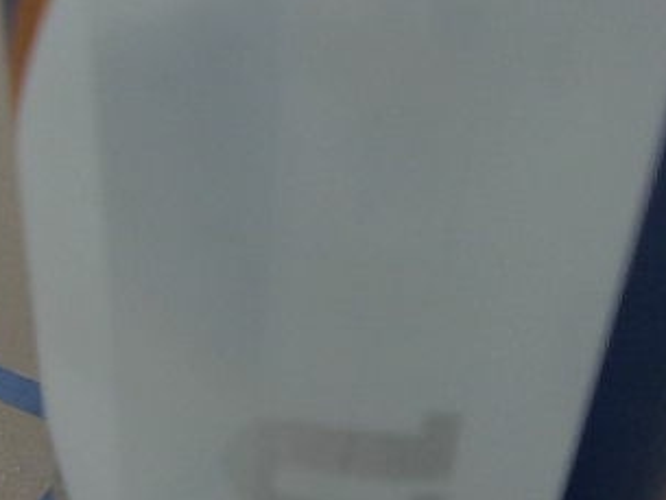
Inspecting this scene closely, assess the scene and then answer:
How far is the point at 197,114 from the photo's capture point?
0.148 metres

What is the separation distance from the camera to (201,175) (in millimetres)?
153

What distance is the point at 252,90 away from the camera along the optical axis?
146mm

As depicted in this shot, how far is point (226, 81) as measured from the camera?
14.7 cm

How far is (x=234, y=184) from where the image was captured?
152 millimetres

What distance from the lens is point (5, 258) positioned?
337 mm
